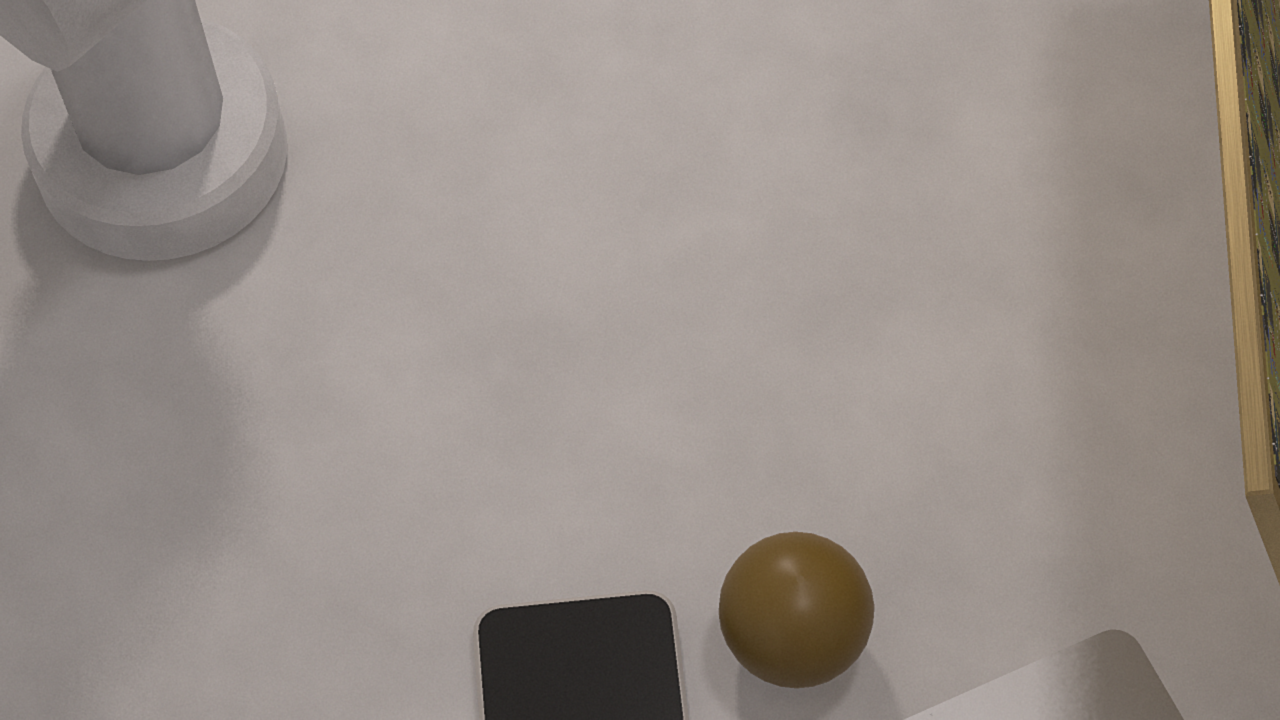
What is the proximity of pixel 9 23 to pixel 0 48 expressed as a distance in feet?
0.58

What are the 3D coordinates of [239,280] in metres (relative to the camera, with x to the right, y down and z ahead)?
(-0.163, -0.032, 0.954)

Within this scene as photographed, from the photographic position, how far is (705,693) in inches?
34.24

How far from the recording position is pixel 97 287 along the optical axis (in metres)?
0.95

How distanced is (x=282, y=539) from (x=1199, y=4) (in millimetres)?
456

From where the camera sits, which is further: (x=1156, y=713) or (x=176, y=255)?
(x=176, y=255)

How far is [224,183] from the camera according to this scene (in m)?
0.94

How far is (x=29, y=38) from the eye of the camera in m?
0.84

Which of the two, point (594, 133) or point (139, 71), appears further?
point (594, 133)

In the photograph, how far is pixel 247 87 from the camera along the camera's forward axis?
0.96 m

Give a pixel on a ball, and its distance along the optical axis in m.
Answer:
(796, 609), 0.826 m

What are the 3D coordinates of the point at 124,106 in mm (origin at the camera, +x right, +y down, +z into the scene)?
(-197, -97, 896)

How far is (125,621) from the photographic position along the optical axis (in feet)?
2.90

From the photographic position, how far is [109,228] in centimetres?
93.5

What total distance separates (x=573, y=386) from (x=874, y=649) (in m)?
0.16

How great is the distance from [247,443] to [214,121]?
13.2cm

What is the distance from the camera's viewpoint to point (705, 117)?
3.249 ft
